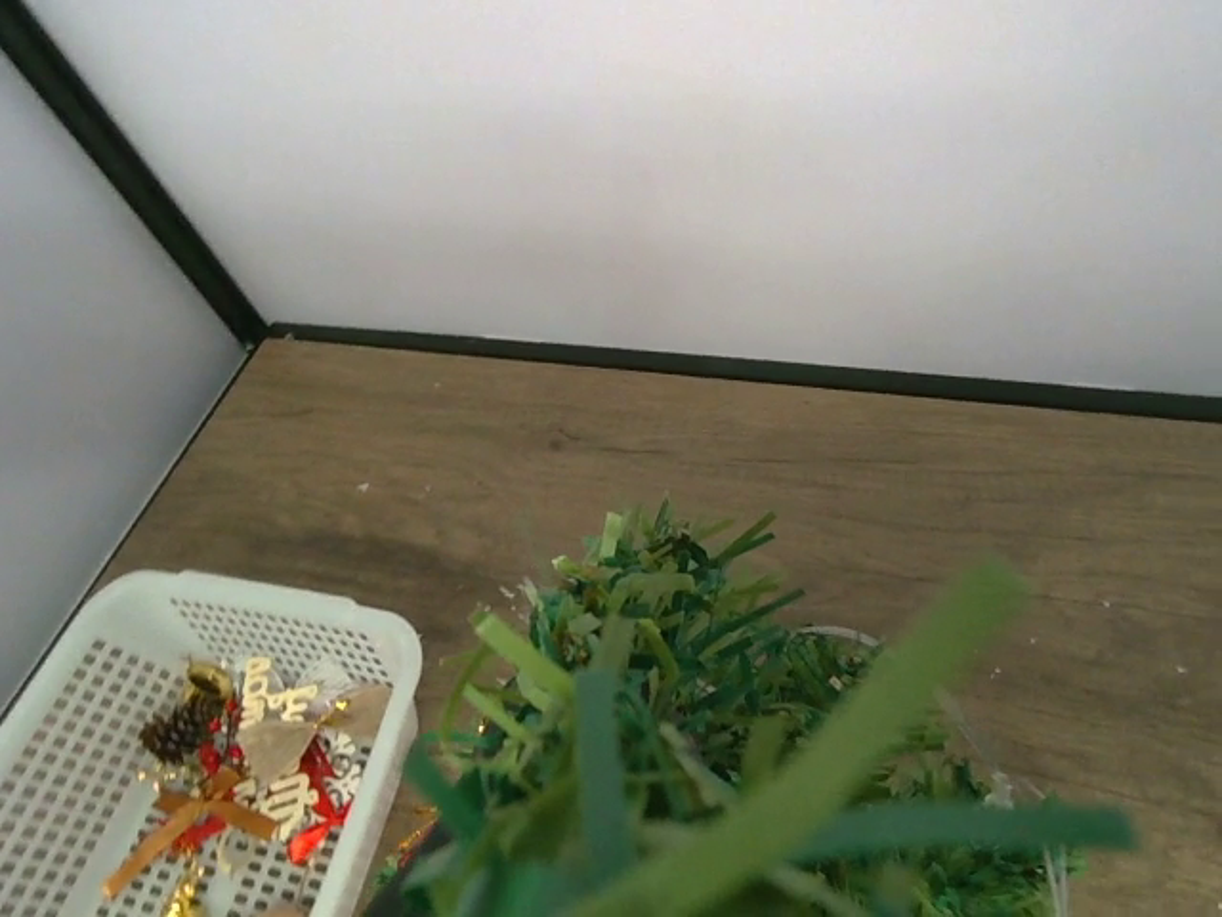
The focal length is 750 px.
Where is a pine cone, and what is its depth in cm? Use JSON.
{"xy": [172, 736], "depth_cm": 52.7}
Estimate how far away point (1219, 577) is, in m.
0.499
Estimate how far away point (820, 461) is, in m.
0.608
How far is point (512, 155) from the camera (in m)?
0.585
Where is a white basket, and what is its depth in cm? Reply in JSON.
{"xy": [79, 810], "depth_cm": 50.2}
